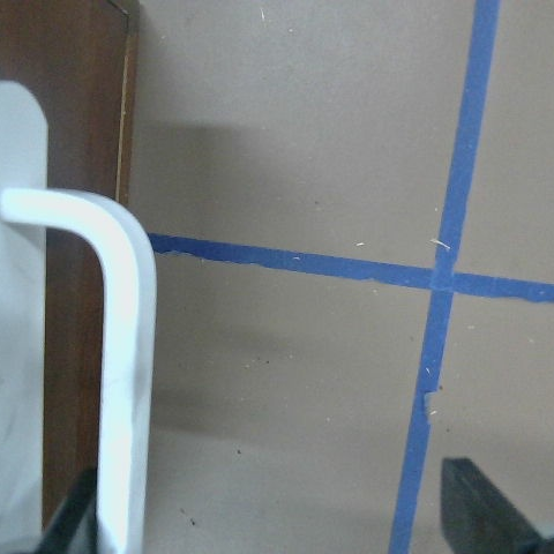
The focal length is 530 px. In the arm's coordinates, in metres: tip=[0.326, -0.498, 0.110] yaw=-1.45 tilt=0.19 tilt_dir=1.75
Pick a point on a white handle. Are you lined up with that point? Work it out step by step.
White handle: pixel (2, 120)
Going straight down, the gripper lands at: (301, 370)
Gap right in the image ≈ -0.065 m
Gap up in the image ≈ 0.103 m
Image right, in the arm's axes = (cos(yaw), sin(yaw)) = (cos(-1.45), sin(-1.45)) = (0.121, -0.993)
Image up, in the arm's axes = (-sin(yaw), cos(yaw)) = (0.993, 0.121)
Move = gap right × image right + gap up × image up = -0.065 × (0.121, -0.993) + 0.103 × (0.993, 0.121) = (0.094, 0.077) m
Target = tip + move = (0.326, -0.498) + (0.094, 0.077) = (0.420, -0.421) m
Length of the move = √(0.094² + 0.077²) = 0.122 m
Lined up (within 0.02 m)? 0.122 ≥ 0.02, so no
